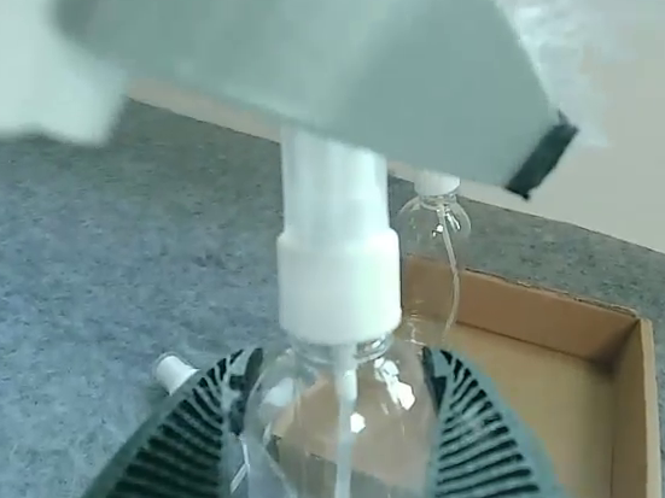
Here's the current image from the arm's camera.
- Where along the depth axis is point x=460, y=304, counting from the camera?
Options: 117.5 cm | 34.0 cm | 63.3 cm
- 34.0 cm
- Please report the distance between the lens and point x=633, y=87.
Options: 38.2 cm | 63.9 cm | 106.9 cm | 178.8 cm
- 38.2 cm
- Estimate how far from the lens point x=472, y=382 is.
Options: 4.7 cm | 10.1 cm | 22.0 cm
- 10.1 cm
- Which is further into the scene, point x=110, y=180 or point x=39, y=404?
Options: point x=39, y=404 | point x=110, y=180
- point x=110, y=180
